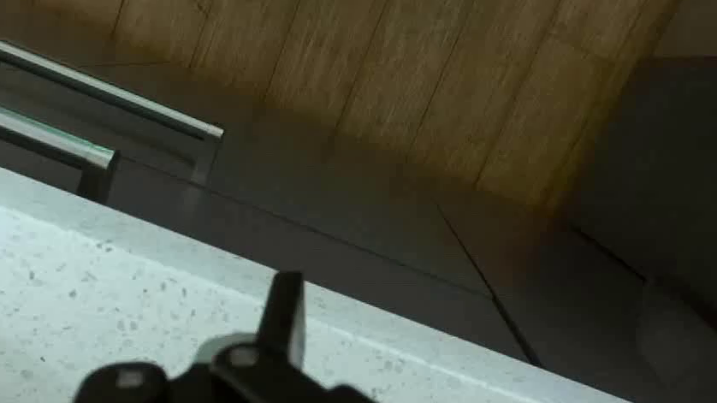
Out of the spot at (685, 348) and the spot at (540, 23), which is closer in? Use a full sentence.
Answer: Of the spot at (685, 348) and the spot at (540, 23), the shallower in depth is the spot at (685, 348).
Out of the spot at (395, 363) and the wooden floor at (364, 28), which is closer in? Use a full sentence.
Answer: Of the spot at (395, 363) and the wooden floor at (364, 28), the shallower in depth is the spot at (395, 363).
Out of the spot at (408, 91) and the spot at (322, 394), which is closer in? Use a full sentence.
Answer: Of the spot at (408, 91) and the spot at (322, 394), the shallower in depth is the spot at (322, 394).
Give me the depth of the spot at (628, 154). Use a full sentence.
Answer: The spot at (628, 154) appears at a camera distance of 1010 millimeters.
How much distance separates the camera from the spot at (136, 8)? Use a full sentence.
Answer: Judging by eye, the spot at (136, 8) is 1119 millimeters from the camera.
